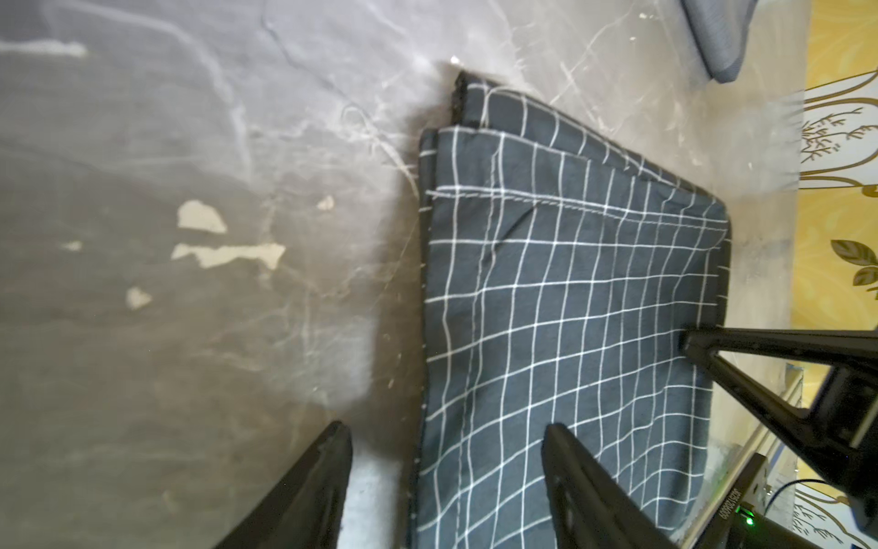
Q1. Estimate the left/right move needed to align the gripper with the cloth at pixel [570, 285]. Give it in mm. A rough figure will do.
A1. Maybe 58 mm to the right.

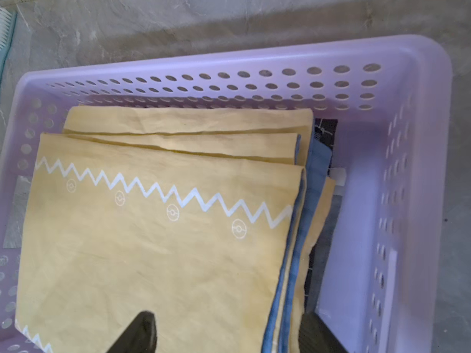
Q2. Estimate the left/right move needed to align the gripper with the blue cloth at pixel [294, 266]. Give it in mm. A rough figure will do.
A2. Maybe 41 mm to the right.

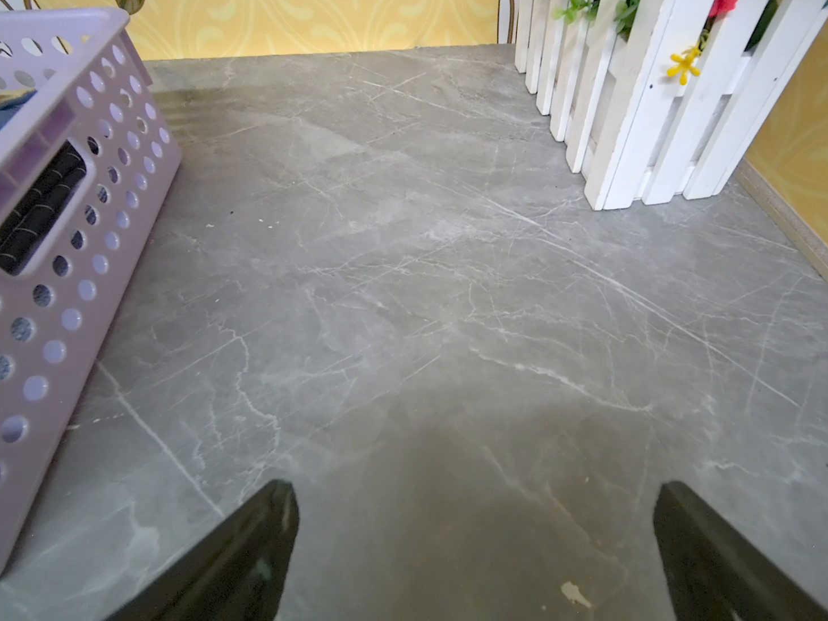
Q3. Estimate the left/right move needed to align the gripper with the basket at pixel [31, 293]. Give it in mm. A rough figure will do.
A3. Maybe 162 mm to the left.

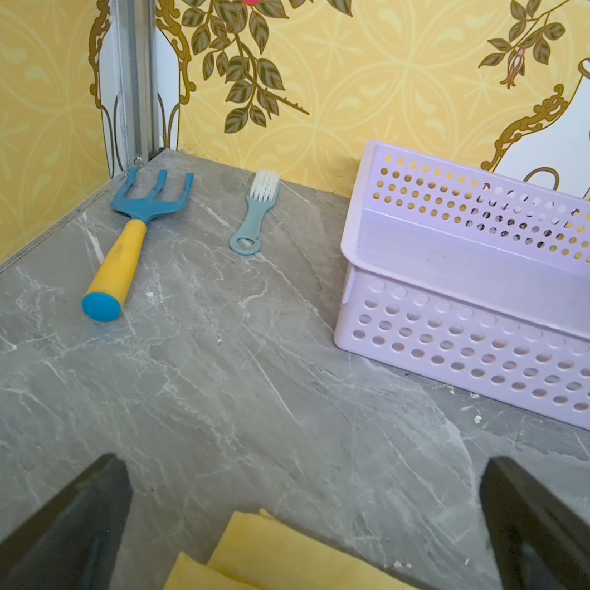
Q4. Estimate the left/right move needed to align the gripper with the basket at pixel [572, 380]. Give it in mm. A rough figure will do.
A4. Maybe 185 mm to the right.

